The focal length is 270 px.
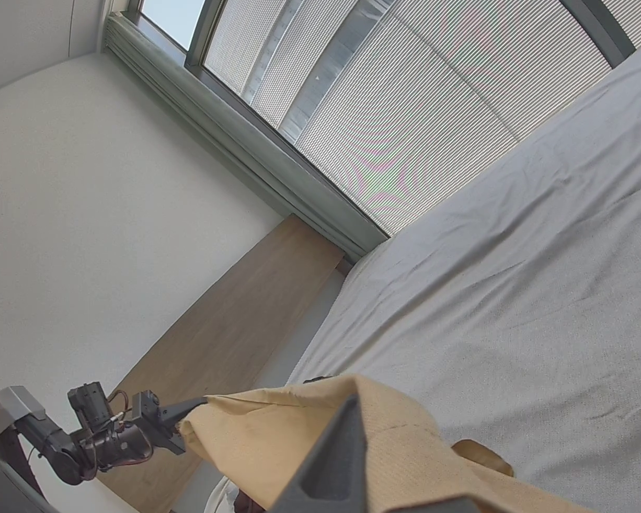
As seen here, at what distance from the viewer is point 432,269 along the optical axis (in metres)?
0.685

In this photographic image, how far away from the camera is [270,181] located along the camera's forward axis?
146.6cm

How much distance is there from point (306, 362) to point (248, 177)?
3.573ft

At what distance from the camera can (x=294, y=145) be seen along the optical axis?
4.933 ft

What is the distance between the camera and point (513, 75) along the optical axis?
764mm

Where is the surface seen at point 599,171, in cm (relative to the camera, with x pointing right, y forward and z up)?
(50.6, 32.2, 16.0)

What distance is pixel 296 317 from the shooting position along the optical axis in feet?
4.143

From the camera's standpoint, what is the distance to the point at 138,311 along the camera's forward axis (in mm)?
1013

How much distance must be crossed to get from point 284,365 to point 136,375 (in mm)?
583

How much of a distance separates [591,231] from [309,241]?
4.353 ft

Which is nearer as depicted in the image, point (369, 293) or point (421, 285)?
point (421, 285)

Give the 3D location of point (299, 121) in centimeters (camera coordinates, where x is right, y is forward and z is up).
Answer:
(-13.3, 139.6, 72.9)

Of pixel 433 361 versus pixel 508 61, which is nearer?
pixel 433 361

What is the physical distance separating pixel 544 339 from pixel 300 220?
4.615ft

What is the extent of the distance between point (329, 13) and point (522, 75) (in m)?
0.885

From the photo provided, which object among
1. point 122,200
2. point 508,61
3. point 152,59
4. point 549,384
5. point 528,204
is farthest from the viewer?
point 152,59

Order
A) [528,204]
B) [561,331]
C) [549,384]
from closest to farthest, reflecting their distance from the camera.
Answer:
1. [549,384]
2. [561,331]
3. [528,204]

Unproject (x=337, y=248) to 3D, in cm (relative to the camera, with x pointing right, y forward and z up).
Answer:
(9.7, 157.1, 4.8)

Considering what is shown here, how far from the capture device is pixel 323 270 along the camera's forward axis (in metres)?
1.457

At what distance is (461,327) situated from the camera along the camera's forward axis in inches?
16.69

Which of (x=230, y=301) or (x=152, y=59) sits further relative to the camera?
(x=152, y=59)

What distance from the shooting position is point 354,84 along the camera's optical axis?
1131mm

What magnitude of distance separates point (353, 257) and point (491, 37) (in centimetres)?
126.4
